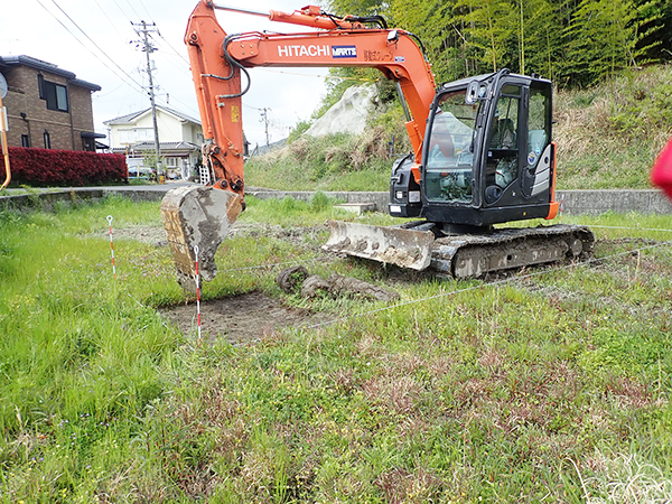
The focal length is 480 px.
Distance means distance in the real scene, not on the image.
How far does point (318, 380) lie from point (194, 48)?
391cm

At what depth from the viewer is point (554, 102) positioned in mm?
15094

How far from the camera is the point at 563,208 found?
11164 mm

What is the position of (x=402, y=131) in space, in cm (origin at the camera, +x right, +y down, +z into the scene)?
(264, -478, 1900)

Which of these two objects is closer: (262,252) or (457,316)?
(457,316)

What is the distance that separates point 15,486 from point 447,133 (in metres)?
5.59

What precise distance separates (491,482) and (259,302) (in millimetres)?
3572

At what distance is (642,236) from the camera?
7918 mm

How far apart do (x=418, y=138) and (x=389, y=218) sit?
4.05 m

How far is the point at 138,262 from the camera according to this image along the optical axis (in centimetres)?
664

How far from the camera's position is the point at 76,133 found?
30.0 m

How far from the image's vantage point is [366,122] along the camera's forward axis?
21516 millimetres

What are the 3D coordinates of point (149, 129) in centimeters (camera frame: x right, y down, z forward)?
(-1969, -1295, 5059)

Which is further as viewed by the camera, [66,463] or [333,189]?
[333,189]

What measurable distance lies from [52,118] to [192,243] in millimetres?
28575

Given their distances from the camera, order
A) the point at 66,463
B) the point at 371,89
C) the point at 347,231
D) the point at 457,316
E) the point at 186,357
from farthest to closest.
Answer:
the point at 371,89 > the point at 347,231 > the point at 457,316 > the point at 186,357 > the point at 66,463

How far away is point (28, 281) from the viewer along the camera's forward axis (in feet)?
17.5

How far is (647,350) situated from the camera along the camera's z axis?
325cm

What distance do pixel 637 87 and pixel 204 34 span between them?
12.5 m

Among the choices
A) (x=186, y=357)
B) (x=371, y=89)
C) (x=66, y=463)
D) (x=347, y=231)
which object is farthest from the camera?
(x=371, y=89)

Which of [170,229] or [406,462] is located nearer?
[406,462]

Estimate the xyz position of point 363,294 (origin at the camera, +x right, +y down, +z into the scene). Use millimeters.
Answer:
(293, 448, 5109)

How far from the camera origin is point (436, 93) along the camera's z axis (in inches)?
249
